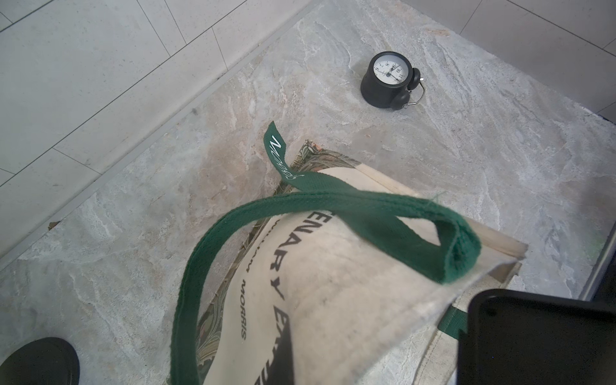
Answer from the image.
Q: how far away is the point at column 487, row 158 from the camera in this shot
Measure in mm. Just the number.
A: 397
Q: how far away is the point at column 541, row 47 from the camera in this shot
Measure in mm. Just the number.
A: 440
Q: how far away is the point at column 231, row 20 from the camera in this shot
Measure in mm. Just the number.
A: 433
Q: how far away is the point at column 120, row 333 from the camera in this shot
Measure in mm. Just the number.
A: 313
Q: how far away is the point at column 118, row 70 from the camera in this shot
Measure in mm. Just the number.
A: 362
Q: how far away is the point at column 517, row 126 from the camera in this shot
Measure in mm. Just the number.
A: 418
